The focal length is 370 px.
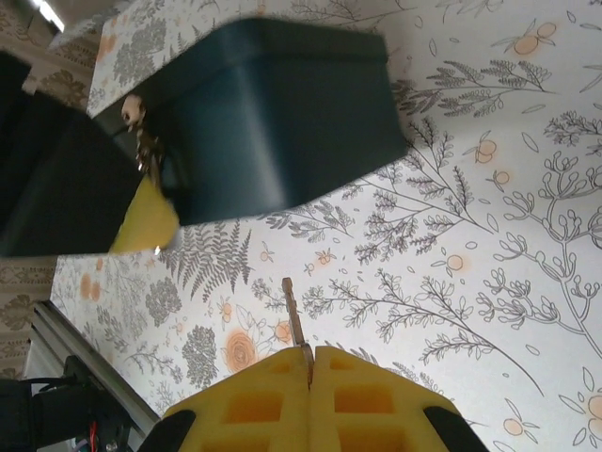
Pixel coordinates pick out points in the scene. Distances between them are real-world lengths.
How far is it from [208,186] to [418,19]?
194 millimetres

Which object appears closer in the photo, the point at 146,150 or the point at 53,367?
the point at 146,150

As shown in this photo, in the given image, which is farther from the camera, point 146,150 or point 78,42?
point 78,42

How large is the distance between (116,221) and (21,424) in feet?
1.376

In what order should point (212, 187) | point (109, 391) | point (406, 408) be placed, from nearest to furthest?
point (406, 408) < point (212, 187) < point (109, 391)

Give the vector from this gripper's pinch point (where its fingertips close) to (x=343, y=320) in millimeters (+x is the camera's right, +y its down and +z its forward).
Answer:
(27, 32, 169)

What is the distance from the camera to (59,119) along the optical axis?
12.9 centimetres

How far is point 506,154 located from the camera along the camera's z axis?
8.13 inches

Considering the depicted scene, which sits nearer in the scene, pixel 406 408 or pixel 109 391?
pixel 406 408

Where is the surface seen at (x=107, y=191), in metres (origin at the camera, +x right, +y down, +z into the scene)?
(-0.075, -0.013, 0.139)

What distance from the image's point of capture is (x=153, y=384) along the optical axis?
0.407 meters

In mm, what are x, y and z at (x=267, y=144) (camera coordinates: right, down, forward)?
(-14, -31, 140)

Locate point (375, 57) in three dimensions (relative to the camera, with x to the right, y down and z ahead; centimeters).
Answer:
(3.9, -9.0, 19.7)

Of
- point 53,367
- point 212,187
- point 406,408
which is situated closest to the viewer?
point 406,408

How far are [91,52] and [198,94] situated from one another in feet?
2.340

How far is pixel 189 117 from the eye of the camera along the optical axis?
157 mm

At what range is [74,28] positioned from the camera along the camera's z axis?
14.0 centimetres

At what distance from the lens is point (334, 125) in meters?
0.164

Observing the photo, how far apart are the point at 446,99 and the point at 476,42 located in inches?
1.45

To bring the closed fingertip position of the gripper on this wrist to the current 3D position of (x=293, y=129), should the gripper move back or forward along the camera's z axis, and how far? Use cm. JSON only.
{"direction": "forward", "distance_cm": 5.0}

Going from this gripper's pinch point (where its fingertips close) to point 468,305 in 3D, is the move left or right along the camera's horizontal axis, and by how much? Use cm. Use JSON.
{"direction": "right", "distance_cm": 9.4}

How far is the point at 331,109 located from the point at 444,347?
0.500ft

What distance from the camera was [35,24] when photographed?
0.451 feet

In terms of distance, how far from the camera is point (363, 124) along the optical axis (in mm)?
184

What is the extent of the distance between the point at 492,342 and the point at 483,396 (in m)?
0.030

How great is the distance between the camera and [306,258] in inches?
11.41

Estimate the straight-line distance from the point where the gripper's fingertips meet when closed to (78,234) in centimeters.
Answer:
9.8
